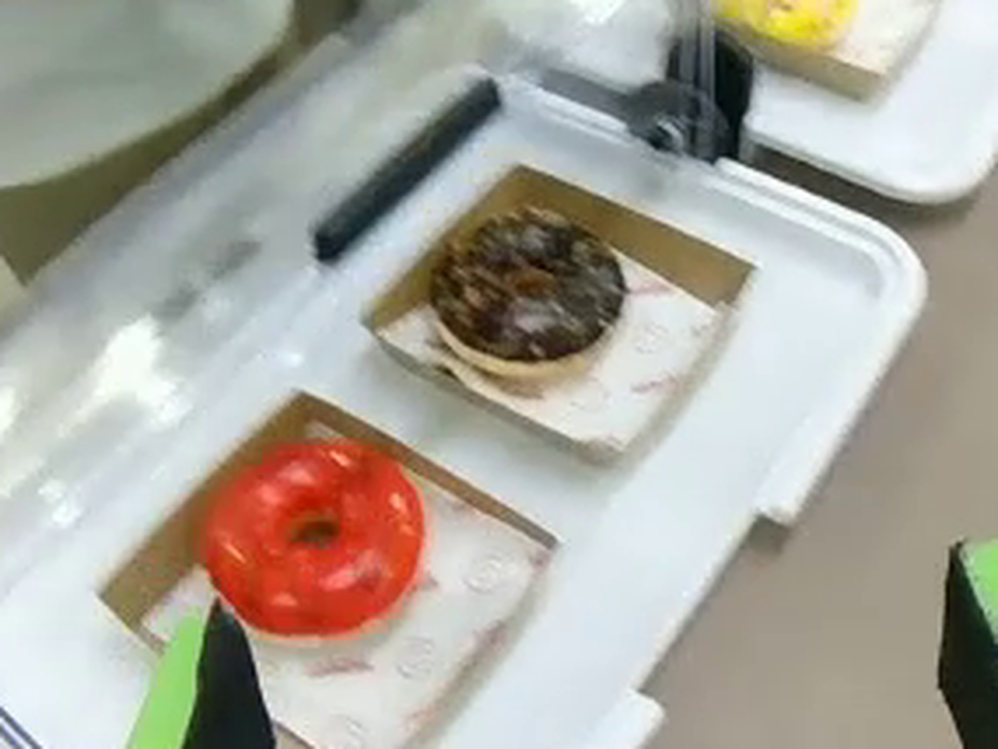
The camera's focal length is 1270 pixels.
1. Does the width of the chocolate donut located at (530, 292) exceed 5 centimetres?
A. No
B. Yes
B
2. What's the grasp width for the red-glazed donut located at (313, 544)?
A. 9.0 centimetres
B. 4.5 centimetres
A
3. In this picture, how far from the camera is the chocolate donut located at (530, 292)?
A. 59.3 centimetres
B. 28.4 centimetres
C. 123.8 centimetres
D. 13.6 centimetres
A
